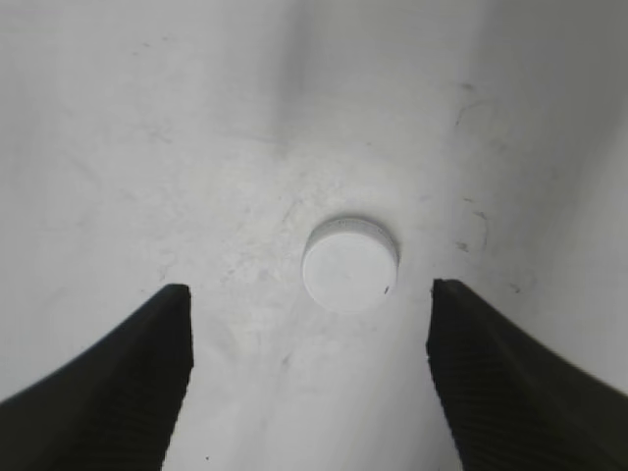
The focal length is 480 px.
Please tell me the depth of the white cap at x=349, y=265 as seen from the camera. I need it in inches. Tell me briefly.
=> The depth of the white cap at x=349, y=265 is 7.6 in.
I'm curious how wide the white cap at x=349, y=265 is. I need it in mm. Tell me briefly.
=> In reality, the white cap at x=349, y=265 is 38 mm wide.
